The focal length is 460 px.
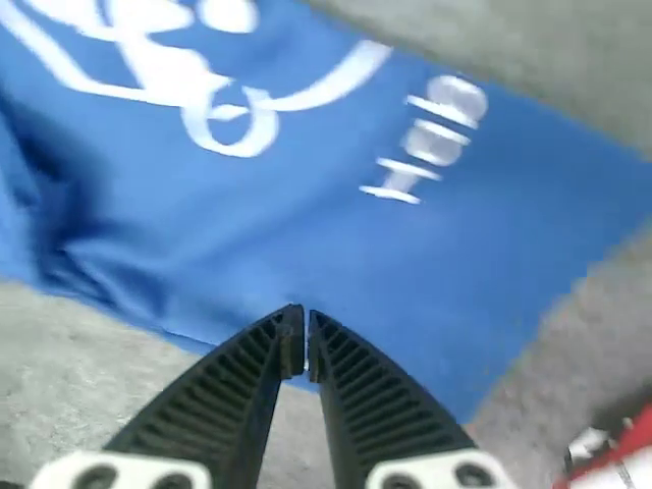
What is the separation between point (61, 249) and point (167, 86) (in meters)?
0.09

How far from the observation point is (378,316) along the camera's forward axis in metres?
0.21

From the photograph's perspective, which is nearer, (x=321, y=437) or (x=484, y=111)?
(x=484, y=111)

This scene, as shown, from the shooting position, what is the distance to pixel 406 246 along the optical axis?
19.1 centimetres

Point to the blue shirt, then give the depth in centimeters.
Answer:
[336, 204], 18.3 centimeters

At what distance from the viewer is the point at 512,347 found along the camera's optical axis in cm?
21.4

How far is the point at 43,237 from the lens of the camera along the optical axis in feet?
0.61

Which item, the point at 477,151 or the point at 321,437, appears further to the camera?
the point at 321,437

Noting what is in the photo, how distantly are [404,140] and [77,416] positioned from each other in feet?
0.72

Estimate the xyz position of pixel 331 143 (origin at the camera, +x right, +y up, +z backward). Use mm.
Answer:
(-2, 38, -171)

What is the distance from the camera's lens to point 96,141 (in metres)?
0.17

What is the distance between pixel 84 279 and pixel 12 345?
0.06 m

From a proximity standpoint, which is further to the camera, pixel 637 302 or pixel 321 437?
pixel 321 437

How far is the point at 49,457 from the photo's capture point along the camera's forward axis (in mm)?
260

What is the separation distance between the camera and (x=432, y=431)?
87mm

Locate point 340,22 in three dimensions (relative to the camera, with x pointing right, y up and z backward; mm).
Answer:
(2, 73, -152)

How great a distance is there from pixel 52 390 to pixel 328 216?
173 mm

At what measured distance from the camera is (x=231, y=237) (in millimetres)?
191
